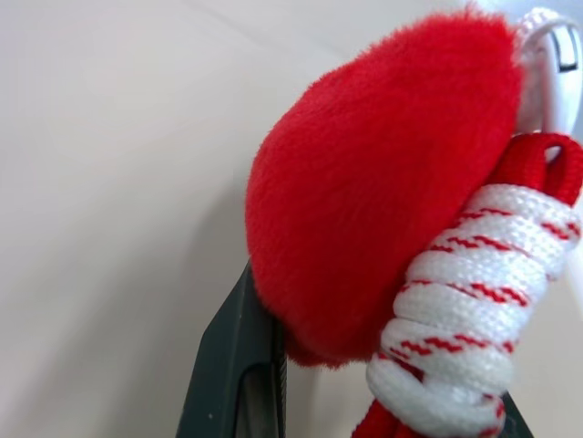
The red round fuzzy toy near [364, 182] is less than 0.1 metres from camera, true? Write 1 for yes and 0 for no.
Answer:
1
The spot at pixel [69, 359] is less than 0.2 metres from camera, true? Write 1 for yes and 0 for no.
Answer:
1
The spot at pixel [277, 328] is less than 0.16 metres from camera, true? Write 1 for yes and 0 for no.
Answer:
1
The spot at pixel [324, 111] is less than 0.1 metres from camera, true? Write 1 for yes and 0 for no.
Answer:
1
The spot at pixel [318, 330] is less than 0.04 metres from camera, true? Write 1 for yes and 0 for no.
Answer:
0
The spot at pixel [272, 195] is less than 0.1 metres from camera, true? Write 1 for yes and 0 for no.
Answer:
1
